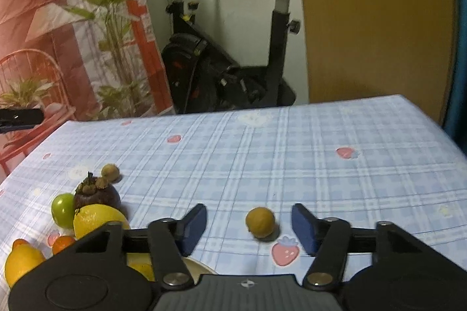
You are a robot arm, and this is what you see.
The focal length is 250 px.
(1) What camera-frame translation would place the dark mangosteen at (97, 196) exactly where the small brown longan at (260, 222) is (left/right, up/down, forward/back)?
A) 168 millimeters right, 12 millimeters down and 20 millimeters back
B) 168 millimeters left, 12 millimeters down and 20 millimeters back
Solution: A
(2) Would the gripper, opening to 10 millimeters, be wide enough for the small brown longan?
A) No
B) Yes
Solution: A
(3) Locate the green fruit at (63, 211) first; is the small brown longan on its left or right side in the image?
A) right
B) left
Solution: A
